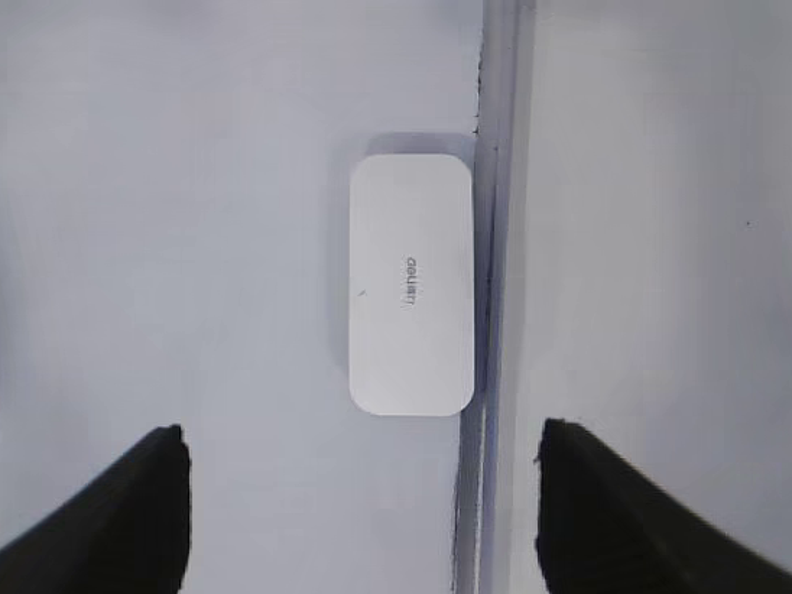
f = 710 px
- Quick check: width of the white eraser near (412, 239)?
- 6.0 cm
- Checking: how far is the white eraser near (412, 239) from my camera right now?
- 34.7 cm
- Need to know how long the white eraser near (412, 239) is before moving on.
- 12.9 cm
